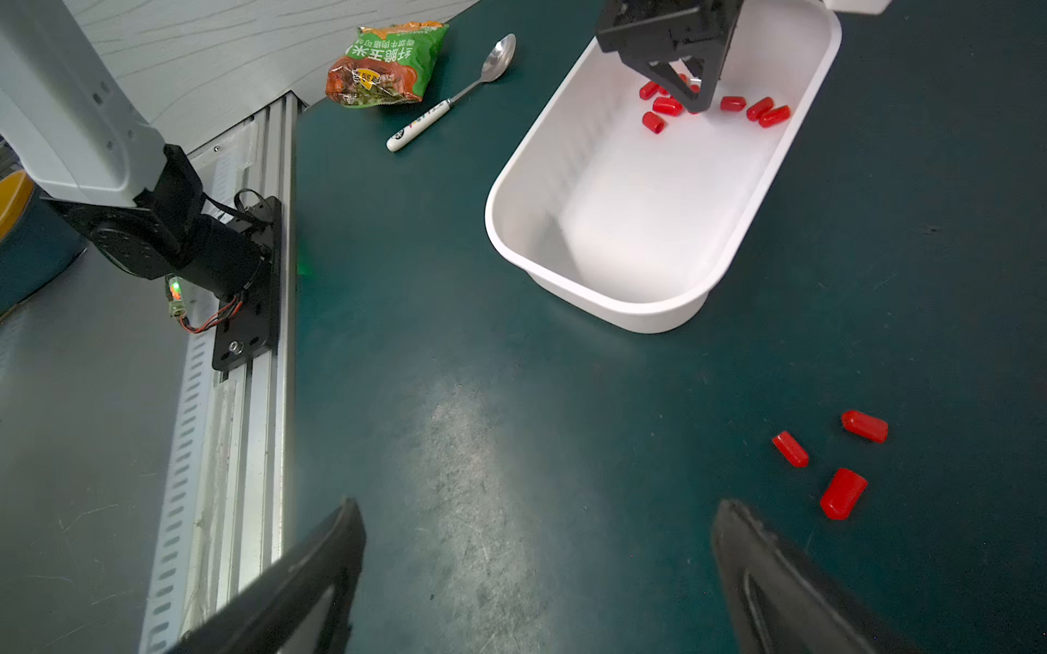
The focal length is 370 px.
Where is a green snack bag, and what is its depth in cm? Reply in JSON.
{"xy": [383, 71], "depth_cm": 43.7}
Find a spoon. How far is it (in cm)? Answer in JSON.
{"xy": [496, 62], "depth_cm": 43.2}
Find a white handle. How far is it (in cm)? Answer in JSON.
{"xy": [431, 116], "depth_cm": 43.0}
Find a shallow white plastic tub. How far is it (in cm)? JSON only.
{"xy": [623, 210], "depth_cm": 31.1}
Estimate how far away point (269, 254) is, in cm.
40.5
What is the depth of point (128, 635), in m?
0.287
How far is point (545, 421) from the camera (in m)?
0.262
